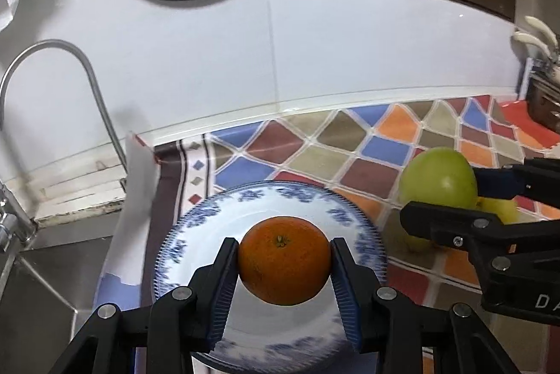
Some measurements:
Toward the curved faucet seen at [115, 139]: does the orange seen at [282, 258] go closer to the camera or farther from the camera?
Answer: Farther
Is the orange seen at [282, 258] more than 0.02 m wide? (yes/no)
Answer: Yes
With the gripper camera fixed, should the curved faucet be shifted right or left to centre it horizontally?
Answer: Right
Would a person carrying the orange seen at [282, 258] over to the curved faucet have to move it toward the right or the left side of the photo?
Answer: Left
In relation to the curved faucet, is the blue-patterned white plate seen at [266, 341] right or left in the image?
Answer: Right
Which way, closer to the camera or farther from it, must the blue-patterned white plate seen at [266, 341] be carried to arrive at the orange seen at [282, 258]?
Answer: Closer
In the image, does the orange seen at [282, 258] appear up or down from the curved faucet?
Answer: Down
